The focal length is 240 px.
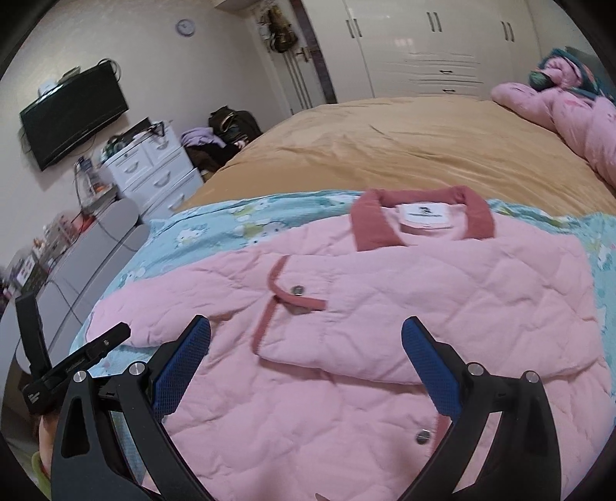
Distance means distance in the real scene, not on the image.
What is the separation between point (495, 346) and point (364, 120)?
1012 millimetres

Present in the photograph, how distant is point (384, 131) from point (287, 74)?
8.406 feet

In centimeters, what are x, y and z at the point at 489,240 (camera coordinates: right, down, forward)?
(22.9, -1.6, 23.0)

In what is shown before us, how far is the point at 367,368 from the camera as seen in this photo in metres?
0.186

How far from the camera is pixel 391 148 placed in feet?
1.929

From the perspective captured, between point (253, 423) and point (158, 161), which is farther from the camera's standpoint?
point (158, 161)

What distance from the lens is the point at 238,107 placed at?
2.204 meters

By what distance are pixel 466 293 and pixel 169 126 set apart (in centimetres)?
173.5

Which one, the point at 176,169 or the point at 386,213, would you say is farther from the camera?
the point at 176,169

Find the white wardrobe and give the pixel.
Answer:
(404,46)

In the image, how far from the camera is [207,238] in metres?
0.500

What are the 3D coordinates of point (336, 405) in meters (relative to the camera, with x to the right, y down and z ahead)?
(0.029, 0.144, 0.191)

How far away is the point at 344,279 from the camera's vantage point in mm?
265

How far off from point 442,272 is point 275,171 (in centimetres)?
58.7

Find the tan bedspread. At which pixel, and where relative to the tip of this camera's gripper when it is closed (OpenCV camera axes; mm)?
(404,147), offset (278, -338, 450)

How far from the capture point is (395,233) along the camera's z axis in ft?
1.031

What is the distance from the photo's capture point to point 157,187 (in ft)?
4.042

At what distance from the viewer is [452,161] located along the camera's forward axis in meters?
0.462

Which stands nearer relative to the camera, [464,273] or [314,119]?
[464,273]
